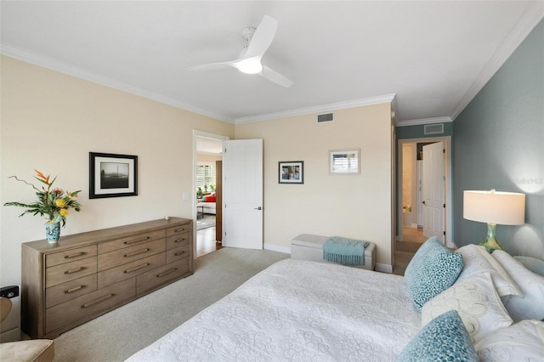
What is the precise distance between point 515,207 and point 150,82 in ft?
13.3

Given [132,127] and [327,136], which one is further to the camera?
[327,136]

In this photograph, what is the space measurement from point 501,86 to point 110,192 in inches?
181

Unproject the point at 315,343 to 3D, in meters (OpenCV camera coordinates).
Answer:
(0.22, 0.82, 1.15)

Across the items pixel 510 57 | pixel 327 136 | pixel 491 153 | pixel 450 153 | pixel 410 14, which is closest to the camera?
pixel 410 14

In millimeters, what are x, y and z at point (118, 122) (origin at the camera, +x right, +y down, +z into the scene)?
(-2020, -767, 2996)

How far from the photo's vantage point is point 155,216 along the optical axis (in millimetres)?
3424

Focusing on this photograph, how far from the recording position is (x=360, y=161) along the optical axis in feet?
12.2

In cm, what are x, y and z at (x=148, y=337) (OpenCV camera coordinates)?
(-114, 144, 209)

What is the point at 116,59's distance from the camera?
2404mm

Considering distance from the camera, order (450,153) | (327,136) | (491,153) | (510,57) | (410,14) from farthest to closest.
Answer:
(450,153) → (327,136) → (491,153) → (510,57) → (410,14)

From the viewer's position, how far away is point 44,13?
174 cm

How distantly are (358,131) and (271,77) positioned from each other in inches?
83.7

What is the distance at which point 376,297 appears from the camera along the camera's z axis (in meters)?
1.58

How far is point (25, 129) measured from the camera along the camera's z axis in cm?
224

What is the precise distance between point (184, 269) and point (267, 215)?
185 cm

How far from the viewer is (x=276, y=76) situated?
84.5 inches

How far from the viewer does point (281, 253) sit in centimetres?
435

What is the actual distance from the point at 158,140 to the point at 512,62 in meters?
4.21

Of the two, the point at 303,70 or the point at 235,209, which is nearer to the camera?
the point at 303,70

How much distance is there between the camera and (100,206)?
2.79 meters

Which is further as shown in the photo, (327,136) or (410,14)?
(327,136)

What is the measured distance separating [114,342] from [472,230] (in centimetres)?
473
